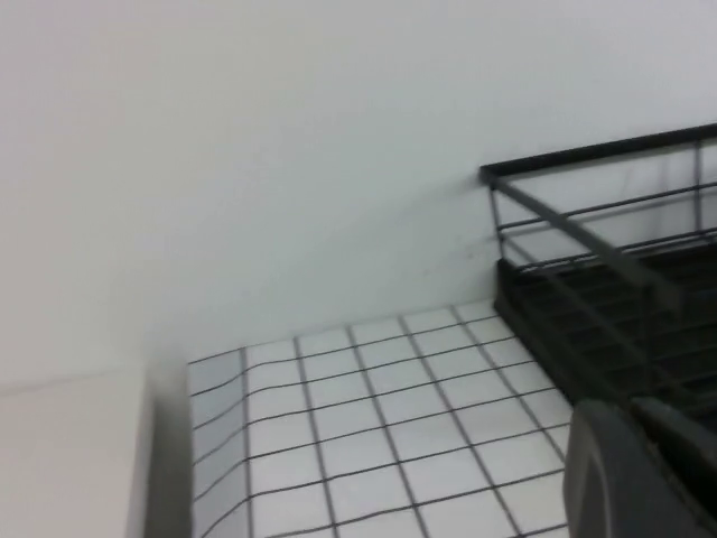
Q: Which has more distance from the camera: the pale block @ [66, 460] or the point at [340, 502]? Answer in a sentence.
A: In this photo, of the point at [340, 502] and the pale block @ [66, 460], the more distant one is the pale block @ [66, 460].
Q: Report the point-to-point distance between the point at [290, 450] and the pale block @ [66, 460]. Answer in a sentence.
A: The point at [290, 450] and the pale block @ [66, 460] sit about 5.3 inches from each other.
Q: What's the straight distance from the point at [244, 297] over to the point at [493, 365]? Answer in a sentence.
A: The point at [244, 297] and the point at [493, 365] sit about 7.2 inches from each other.
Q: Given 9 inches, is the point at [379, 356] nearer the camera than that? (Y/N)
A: N
